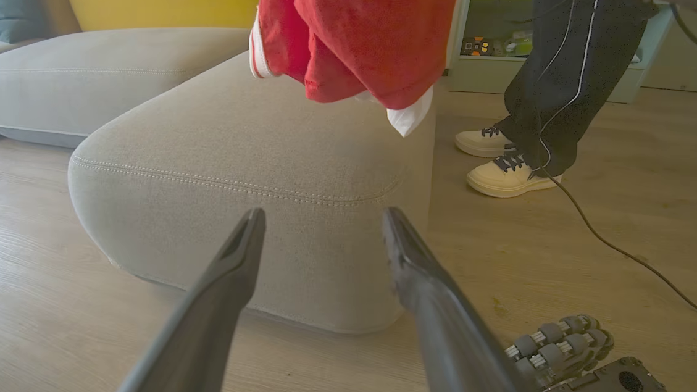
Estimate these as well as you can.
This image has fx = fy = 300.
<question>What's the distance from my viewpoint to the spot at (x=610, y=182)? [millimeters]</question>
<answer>Approximately 955 millimetres</answer>
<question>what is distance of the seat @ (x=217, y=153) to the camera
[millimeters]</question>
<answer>Approximately 396 millimetres</answer>
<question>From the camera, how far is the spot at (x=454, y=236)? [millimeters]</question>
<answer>Approximately 789 millimetres</answer>
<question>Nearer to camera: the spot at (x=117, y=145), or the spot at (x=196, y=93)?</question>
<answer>The spot at (x=117, y=145)</answer>
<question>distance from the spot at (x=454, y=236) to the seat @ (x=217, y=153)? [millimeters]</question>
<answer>Approximately 614 millimetres</answer>
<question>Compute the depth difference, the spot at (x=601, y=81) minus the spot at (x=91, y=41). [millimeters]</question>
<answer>Approximately -317 millimetres</answer>
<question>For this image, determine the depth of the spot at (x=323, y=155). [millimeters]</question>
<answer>Approximately 381 millimetres</answer>
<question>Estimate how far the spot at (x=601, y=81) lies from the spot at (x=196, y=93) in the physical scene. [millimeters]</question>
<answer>Approximately 841 millimetres</answer>
